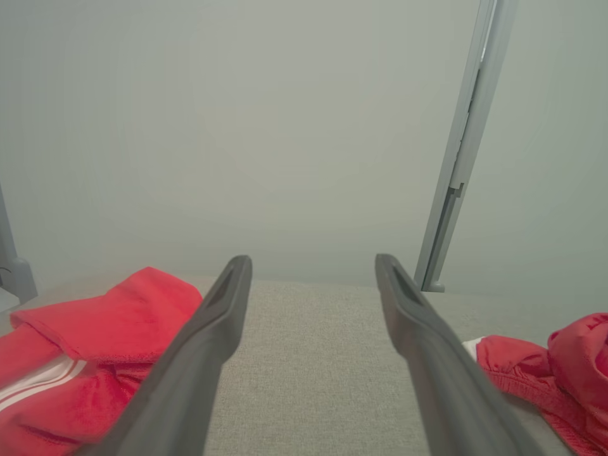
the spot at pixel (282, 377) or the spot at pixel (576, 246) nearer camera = spot at pixel (282, 377)
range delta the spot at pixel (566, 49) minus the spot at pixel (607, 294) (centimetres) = -18.3
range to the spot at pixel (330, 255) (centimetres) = 75.6
